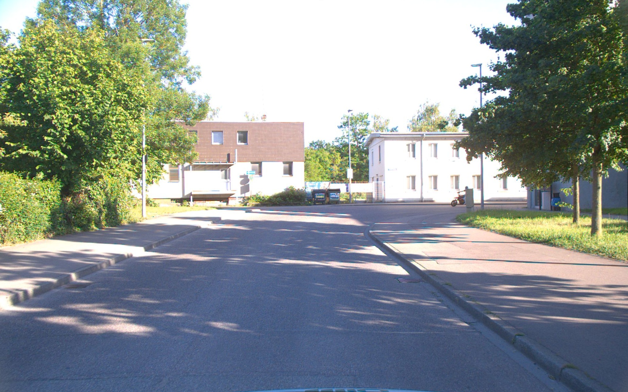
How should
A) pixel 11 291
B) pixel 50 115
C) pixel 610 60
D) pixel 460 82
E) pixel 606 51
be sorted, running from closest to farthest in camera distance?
pixel 11 291, pixel 610 60, pixel 606 51, pixel 460 82, pixel 50 115

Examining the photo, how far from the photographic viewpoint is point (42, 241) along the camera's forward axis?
15298mm

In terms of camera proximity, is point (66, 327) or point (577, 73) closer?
point (66, 327)

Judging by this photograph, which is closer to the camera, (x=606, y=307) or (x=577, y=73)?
(x=606, y=307)

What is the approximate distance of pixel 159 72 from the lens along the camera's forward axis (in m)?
29.6

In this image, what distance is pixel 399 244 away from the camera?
1410 centimetres

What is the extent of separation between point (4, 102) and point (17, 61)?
4.92 feet

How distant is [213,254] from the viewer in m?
12.8

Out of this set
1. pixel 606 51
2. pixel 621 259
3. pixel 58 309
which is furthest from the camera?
pixel 606 51

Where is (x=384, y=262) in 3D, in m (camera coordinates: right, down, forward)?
(1.41, 1.43, 11.33)

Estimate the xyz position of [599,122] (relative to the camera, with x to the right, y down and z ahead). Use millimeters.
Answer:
(6156, -1483, 11587)

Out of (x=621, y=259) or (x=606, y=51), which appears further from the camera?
(x=606, y=51)

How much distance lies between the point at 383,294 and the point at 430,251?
4.56 m

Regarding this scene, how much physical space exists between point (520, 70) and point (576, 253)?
4.41m

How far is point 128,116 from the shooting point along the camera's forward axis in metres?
18.7

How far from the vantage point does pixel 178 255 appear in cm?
1281

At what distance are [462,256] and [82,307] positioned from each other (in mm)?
7333

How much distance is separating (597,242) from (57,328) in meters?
11.0

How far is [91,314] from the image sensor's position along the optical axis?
22.8ft

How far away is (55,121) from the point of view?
55.8ft

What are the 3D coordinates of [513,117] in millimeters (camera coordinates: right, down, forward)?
(4607, -1706, 12514)

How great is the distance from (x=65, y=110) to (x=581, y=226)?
16588 mm

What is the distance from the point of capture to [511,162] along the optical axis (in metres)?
14.1
